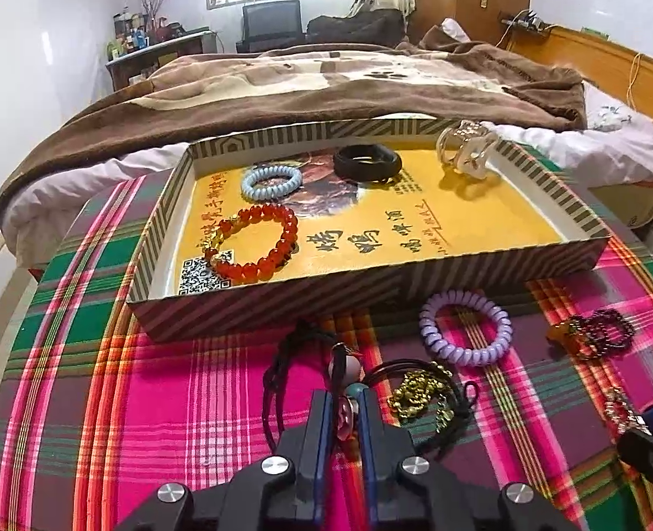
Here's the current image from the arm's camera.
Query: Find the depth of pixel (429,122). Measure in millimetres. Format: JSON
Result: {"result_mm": 353}
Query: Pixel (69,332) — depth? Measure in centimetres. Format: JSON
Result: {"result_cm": 19}
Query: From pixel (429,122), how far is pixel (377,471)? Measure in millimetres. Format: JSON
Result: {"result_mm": 370}
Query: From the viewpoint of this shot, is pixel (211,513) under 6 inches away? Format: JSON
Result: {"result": true}
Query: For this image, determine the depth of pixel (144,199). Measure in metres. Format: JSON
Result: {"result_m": 0.32}
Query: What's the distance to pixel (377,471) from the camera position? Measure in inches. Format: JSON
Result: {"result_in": 3}
